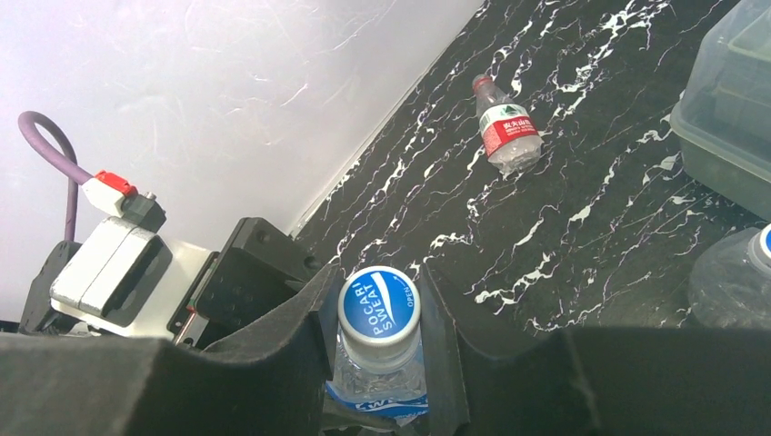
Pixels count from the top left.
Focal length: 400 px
Is pulling the blue cap at (378,306) to the right in the photo a way to move it away from the red-labelled bottle at (512,140)? Format: JSON
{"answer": "no"}
Suppose a coordinate system puts the blue cap at (378,306) at a lower x than the red-labelled bottle at (512,140). Toward which image side, left or right, does x increase? Format: JSON
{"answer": "right"}
If an ultrasonic sensor beside the lens pinged both, which echo would return last: the red-labelled bottle at (512,140) or the blue cap at (378,306)? Format: JSON
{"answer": "the red-labelled bottle"}
If the two objects were actually the same size, which would look bigger in the image, the blue cap at (378,306) or the red-labelled bottle at (512,140)? Format: JSON
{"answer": "the blue cap"}
